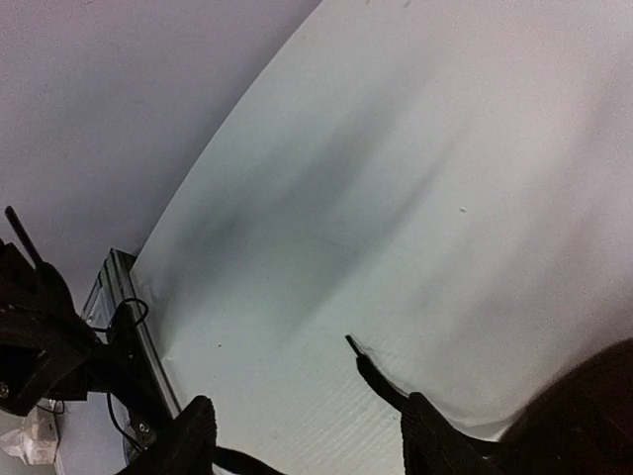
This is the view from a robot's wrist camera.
[request] Determine whether the spot at pixel (103, 82) is positioned at a distance of less than 20 cm from the camera.
[reply] no
[request] Order the spot at pixel (484, 212) and the spot at pixel (383, 125) by distance to the camera: which is closest?
[reply] the spot at pixel (484, 212)
[request] What's the z-distance of the spot at pixel (398, 451) from the camera?
[reply] 19.5 cm
[request] Which of the two, the spot at pixel (495, 212) or the spot at pixel (93, 387), is further from the camera?
[reply] the spot at pixel (93, 387)
[request] Report the depth value at the spot at pixel (518, 200).
[reply] 19.9 cm
